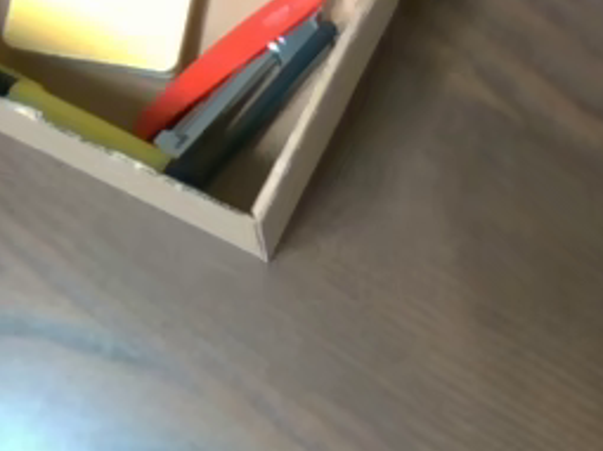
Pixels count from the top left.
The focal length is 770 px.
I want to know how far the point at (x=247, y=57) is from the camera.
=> Around 330mm.
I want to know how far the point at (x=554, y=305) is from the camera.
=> Around 338mm.
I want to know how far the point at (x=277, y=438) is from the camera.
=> Around 326mm.
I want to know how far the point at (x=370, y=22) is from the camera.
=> Around 277mm.
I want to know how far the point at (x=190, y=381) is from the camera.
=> Around 330mm.
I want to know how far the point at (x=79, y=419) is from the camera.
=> Around 326mm.
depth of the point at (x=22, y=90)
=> 325mm from the camera.
